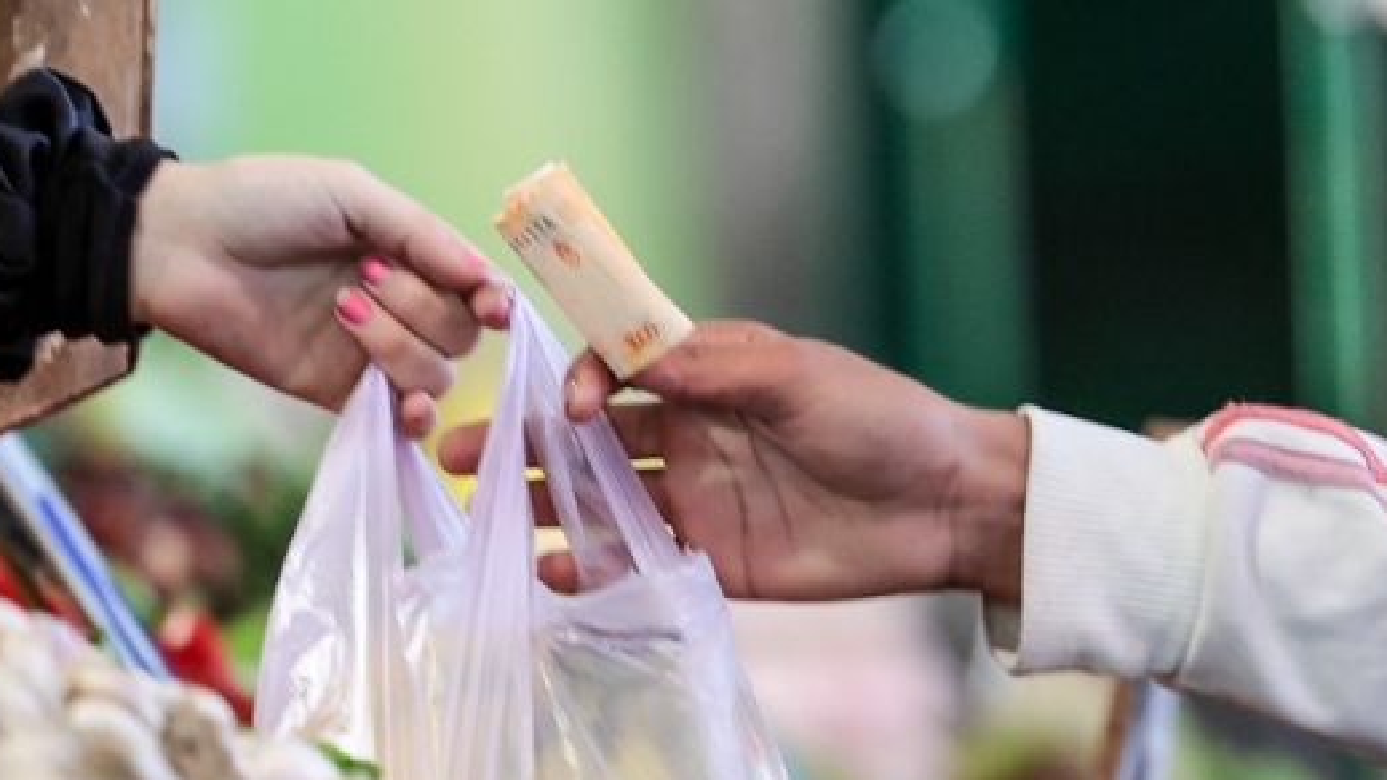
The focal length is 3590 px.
Query: Is the distance from the camera to the rolled banknote at [589, 271] greater than the distance to the price tag at [57, 548]? Yes or no?
Result: no
Query: What depth does the camera see the plastic bag at [557, 701] at? A rough figure will do.
Result: 101 cm
Query: In this picture, how far from the camera is the cuff of sleeve at [46, 225]? A rough figure will do.
Result: 113 cm
Query: How far is the point at [1158, 495] from where the picture was taken? A rough figure will do.
Result: 116 cm
